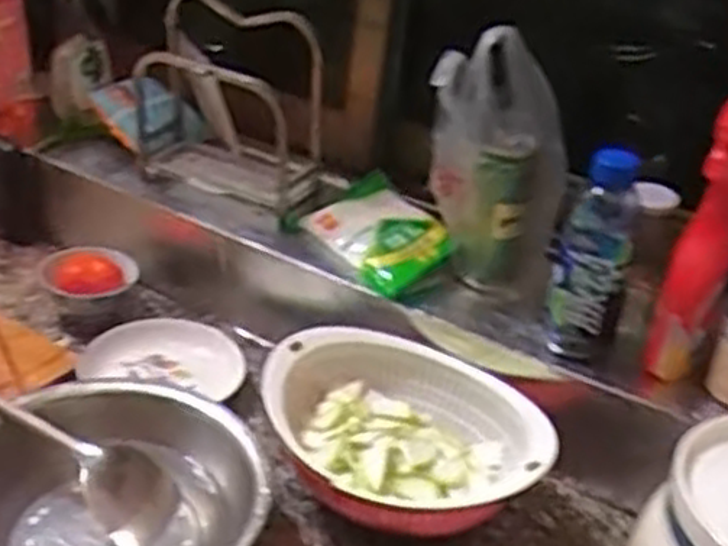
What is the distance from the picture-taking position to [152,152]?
1.21 metres

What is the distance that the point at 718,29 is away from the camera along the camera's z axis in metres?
2.16

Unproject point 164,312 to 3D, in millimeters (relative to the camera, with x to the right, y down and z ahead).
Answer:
(-235, 46, 1163)

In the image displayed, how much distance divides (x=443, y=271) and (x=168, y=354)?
31.1 centimetres

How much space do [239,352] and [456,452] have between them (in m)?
0.28

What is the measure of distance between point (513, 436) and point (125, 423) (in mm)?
372

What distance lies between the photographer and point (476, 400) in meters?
0.99

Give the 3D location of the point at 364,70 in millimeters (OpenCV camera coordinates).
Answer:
(0, -246, 1202)

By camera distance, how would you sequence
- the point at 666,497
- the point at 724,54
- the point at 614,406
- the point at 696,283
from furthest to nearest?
the point at 724,54 → the point at 614,406 → the point at 696,283 → the point at 666,497

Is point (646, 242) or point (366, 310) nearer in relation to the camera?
point (646, 242)

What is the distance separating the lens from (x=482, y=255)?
1.04 m

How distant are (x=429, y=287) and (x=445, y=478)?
0.23m

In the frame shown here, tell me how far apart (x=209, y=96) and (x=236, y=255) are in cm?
18.5

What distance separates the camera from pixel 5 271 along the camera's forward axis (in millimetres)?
1209

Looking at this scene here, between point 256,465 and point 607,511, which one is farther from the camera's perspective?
point 607,511

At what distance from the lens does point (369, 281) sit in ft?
3.42

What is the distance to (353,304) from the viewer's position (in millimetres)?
1097

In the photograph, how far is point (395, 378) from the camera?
101.1 cm

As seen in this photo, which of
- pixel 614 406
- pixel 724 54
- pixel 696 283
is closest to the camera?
pixel 696 283

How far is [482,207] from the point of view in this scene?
100.0 centimetres

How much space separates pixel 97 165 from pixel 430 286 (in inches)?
17.99

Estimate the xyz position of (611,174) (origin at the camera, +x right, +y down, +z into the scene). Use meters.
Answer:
(0.219, -0.087, 0.885)

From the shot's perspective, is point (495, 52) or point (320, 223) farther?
point (320, 223)
